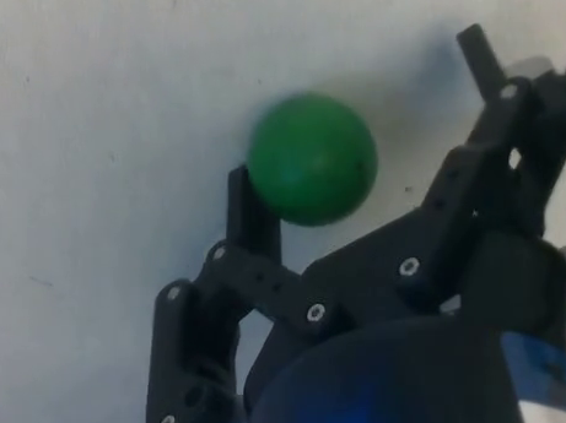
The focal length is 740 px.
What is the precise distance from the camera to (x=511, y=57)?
25.6cm

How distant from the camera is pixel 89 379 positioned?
0.344 meters

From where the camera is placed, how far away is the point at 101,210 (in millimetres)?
280

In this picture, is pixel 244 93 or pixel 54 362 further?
pixel 54 362

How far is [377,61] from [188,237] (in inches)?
3.96

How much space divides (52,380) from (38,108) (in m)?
0.148

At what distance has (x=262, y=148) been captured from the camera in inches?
9.19

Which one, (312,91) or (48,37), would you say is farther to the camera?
(312,91)

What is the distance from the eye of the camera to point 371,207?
0.293m

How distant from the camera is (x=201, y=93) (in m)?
0.252

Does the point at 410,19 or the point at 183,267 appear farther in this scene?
the point at 183,267

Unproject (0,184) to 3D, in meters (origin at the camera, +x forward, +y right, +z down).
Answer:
(0.268, -0.101, -0.010)

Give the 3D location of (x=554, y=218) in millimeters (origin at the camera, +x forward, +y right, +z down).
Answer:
(307, 110, 3)

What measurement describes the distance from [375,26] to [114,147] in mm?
98

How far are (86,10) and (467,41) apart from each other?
117 millimetres

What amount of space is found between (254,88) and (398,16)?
5.2 centimetres

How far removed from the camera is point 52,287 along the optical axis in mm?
304

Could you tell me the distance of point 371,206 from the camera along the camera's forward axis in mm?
293

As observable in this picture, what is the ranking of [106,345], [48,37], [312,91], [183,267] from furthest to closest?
1. [106,345]
2. [183,267]
3. [312,91]
4. [48,37]

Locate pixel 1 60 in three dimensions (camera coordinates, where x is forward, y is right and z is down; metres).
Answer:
(0.238, -0.089, -0.048)

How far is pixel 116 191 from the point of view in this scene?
275 millimetres

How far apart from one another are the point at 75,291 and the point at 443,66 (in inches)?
6.69

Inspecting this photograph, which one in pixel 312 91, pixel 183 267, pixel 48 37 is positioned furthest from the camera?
pixel 183 267
